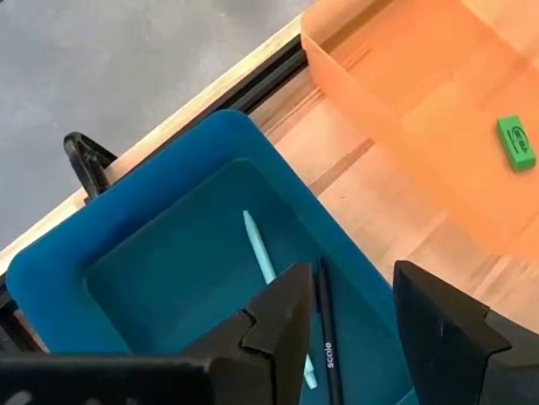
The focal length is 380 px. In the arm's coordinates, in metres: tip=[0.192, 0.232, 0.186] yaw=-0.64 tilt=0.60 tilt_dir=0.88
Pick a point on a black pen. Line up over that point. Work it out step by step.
Black pen: pixel (325, 308)
Where the gripper would land: (330, 299)
Error right in the picture ≈ -0.004 m
Error up in the picture ≈ -0.007 m
Picture right, in the arm's axes = (cos(yaw), sin(yaw)) = (cos(-0.64), sin(-0.64)) = (0.802, -0.597)
Picture up, in the arm's axes = (-sin(yaw), cos(yaw)) = (0.597, 0.802)
Move = error right × picture right + error up × picture up = -0.004 × (0.802, -0.597) + (-0.007) × (0.597, 0.802) = (-0.007, -0.003) m
New position = tip + move = (0.192, 0.232) + (-0.007, -0.003) = (0.185, 0.229) m
Length of the move = √((-0.007)² + (-0.003)²) = 0.008 m
Lined up before the move (within 0.02 m)? 0.008 < 0.02, so yes
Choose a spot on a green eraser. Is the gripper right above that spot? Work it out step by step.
Green eraser: pixel (512, 134)
Where the gripper would land: (330, 299)
Error right in the picture ≈ 0.163 m
Error up in the picture ≈ 0.141 m
Picture right, in the arm's axes = (cos(yaw), sin(yaw)) = (cos(-0.64), sin(-0.64)) = (0.802, -0.597)
Picture up, in the arm's axes = (-sin(yaw), cos(yaw)) = (0.597, 0.802)
Move = error right × picture right + error up × picture up = 0.163 × (0.802, -0.597) + 0.141 × (0.597, 0.802) = (0.215, 0.016) m
New position = tip + move = (0.192, 0.232) + (0.215, 0.016) = (0.407, 0.248) m
Length of the move = √(0.215² + 0.016²) = 0.216 m
Lined up (within 0.02 m)? 0.216 ≥ 0.02, so no
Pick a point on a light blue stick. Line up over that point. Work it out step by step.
Light blue stick: pixel (255, 239)
Where the gripper would land: (330, 299)
Error right in the picture ≈ -0.060 m
Error up in the picture ≈ 0.047 m
Picture right, in the arm's axes = (cos(yaw), sin(yaw)) = (cos(-0.64), sin(-0.64)) = (0.802, -0.597)
Picture up, in the arm's axes = (-sin(yaw), cos(yaw)) = (0.597, 0.802)
Move = error right × picture right + error up × picture up = -0.060 × (0.802, -0.597) + 0.047 × (0.597, 0.802) = (-0.020, 0.074) m
New position = tip + move = (0.192, 0.232) + (-0.020, 0.074) = (0.172, 0.306) m
Length of the move = √((-0.020)² + 0.074²) = 0.077 m
Lined up before the move (within 0.02 m)? 0.077 ≥ 0.02, so no
